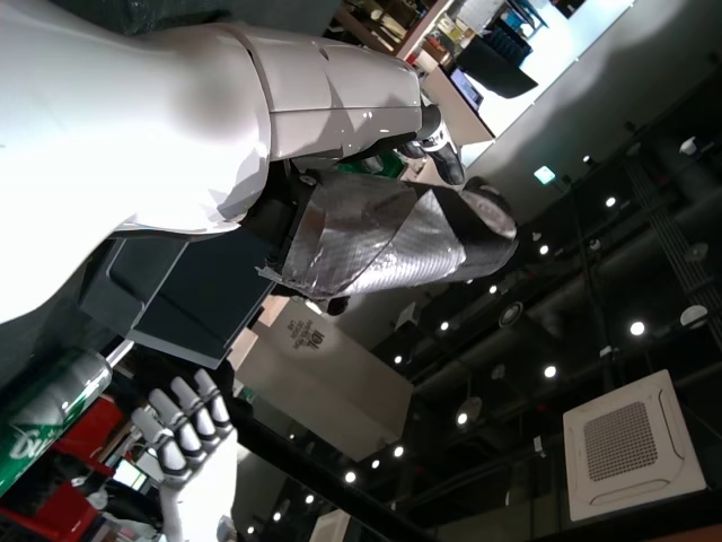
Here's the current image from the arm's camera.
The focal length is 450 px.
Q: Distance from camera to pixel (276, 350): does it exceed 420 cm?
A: Yep
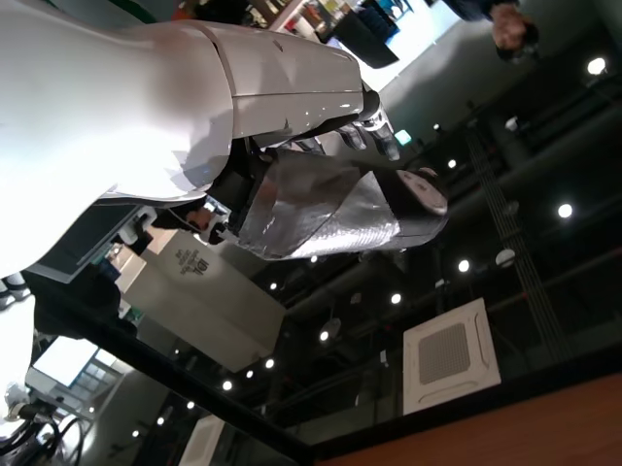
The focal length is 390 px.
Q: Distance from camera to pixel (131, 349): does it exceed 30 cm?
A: Yep
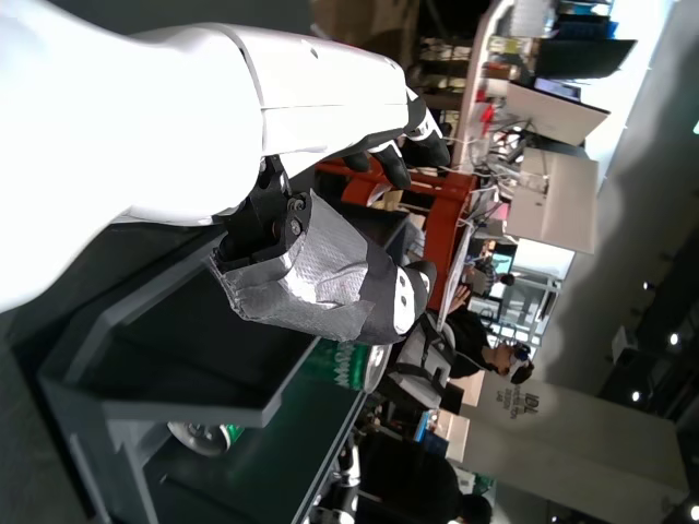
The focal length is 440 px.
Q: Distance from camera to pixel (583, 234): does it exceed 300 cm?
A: Nope
